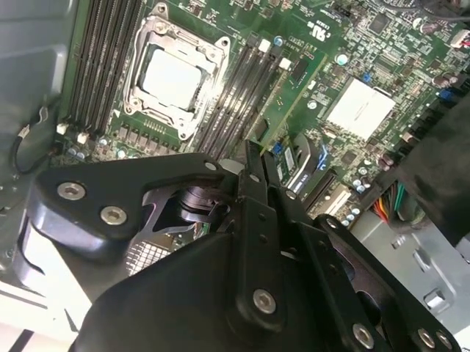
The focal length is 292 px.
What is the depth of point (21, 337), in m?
1.283
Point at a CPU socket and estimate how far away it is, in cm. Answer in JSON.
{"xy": [173, 77], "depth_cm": 25.0}
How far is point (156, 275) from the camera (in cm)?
6.8
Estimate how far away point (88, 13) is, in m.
0.233
